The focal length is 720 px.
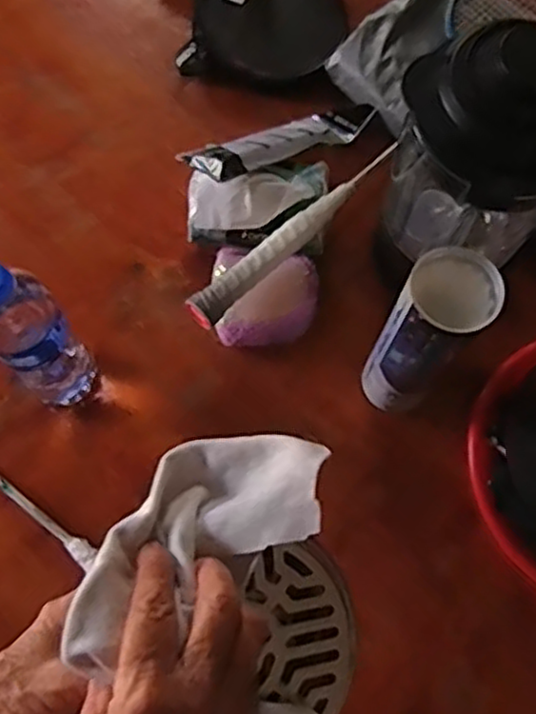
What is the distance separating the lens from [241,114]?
79.3cm

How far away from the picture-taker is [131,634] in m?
0.329

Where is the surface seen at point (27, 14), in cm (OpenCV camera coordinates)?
(-28.4, -40.4, 83.5)

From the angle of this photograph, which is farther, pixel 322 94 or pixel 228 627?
pixel 322 94

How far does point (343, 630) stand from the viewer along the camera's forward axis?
411 mm

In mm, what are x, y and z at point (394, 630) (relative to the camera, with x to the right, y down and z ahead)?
(111, 239, 639)

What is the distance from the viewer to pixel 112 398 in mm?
703

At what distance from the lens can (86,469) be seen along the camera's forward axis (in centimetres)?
69.8

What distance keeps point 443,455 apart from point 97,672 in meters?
0.411

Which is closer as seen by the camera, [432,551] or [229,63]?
[432,551]

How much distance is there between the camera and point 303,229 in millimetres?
682

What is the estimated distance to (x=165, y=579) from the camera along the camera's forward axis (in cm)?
34.8

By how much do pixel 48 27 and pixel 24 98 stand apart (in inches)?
4.21

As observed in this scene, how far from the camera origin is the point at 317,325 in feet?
2.381

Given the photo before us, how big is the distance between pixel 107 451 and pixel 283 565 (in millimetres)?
341

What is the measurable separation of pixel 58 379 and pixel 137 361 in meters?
0.076

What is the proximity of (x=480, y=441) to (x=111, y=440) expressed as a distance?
0.348 meters

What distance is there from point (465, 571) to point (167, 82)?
0.606 meters

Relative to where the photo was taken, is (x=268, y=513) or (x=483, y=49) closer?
(x=268, y=513)

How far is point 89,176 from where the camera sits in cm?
76.8

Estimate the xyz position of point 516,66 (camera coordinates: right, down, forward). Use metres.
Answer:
(0.167, -0.195, 0.472)

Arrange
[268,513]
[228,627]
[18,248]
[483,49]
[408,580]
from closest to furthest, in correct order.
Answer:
[228,627] → [268,513] → [483,49] → [408,580] → [18,248]

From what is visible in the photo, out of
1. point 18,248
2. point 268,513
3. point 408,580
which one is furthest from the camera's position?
point 18,248
